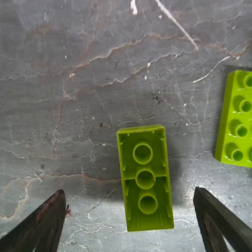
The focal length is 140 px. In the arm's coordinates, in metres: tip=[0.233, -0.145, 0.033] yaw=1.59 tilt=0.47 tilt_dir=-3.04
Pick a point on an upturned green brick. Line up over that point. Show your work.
Upturned green brick: pixel (144, 178)
Where the gripper would land: (130, 199)
Offset right in the image ≈ 0.010 m
Offset up in the image ≈ 0.012 m
Image right, in the arm's axes = (cos(yaw), sin(yaw)) = (cos(1.59), sin(1.59)) = (-0.019, 1.000)
Image up, in the arm's axes = (-sin(yaw), cos(yaw)) = (-1.000, -0.019)
Move = offset right × image right + offset up × image up = 0.010 × (-0.019, 1.000) + 0.012 × (-1.000, -0.019) = (-0.012, 0.010) m
Target = tip + move = (0.233, -0.145) + (-0.012, 0.010) = (0.221, -0.135) m
Length of the move = √((-0.012)² + 0.010²) = 0.016 m
Lined up to begin with (within 0.02 m)? 0.016 < 0.02, so yes
